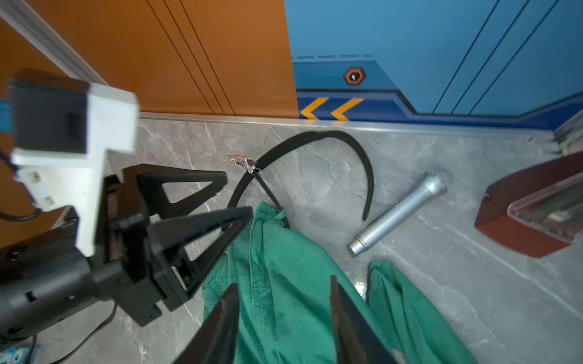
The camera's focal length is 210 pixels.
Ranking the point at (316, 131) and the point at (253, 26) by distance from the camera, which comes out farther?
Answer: The point at (316, 131).
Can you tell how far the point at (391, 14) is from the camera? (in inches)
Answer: 13.5 inches.
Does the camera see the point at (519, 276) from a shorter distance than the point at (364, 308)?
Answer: No.
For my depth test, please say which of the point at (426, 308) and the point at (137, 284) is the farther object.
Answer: The point at (426, 308).
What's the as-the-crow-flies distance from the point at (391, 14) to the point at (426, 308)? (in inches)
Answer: 17.6 inches.
